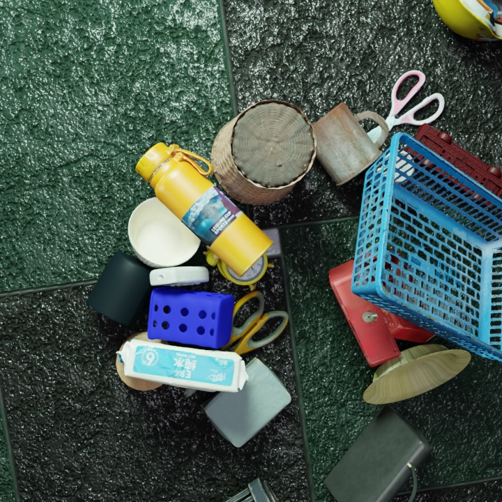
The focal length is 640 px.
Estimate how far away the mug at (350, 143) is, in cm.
102.6
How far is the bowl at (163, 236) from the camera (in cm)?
102.0
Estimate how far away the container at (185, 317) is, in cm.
101.8
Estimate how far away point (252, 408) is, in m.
1.045
